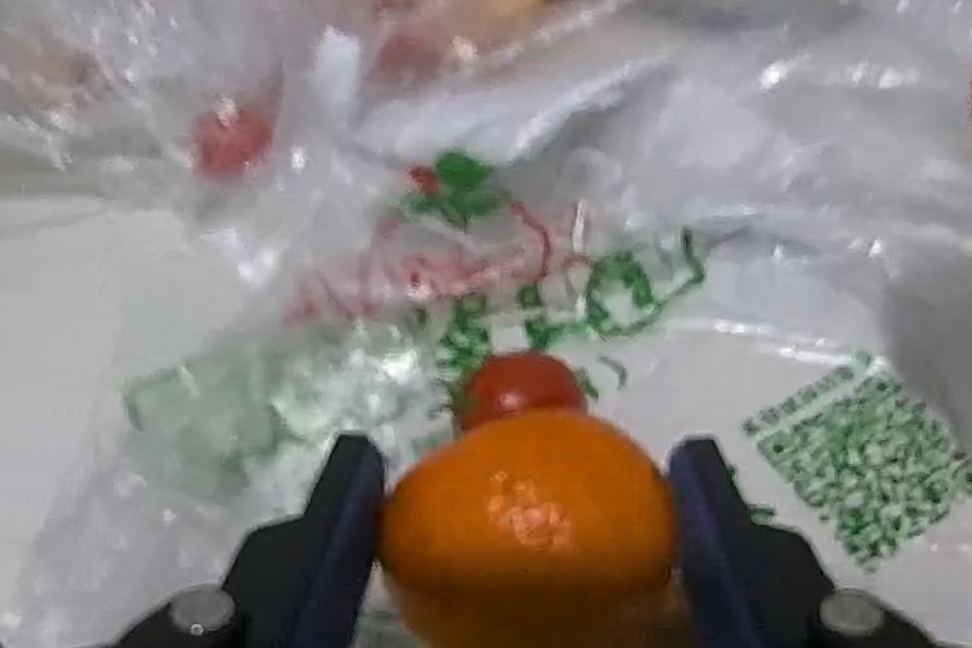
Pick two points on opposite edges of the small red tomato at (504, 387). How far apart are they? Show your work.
Actual size ≈ 2.6 cm
Edges: (461, 395), (577, 376)
Apparent size = √((577 − 461)² + (395 − 376)²) = 118 px
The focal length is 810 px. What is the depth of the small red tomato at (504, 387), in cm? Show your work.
Depth = focal length × actual size / apparent size = 810 × 2.6 / 118 = 17.8 cm
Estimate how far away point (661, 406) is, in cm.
19.0
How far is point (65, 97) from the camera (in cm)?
26.7
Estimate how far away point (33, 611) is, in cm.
14.9
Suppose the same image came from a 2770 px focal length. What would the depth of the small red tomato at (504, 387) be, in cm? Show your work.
Depth = focal length × actual size / apparent size = 2770 × 2.6 / 118 = 61.0 cm
